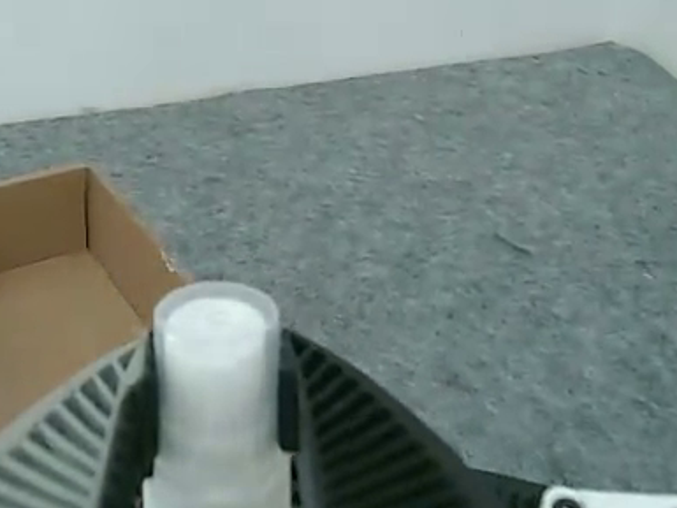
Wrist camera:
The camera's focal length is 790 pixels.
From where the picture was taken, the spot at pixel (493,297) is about 47.2 centimeters away.
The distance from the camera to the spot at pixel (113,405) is 10.8 centimeters.
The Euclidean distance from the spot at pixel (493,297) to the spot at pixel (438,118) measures 21.9 centimeters.
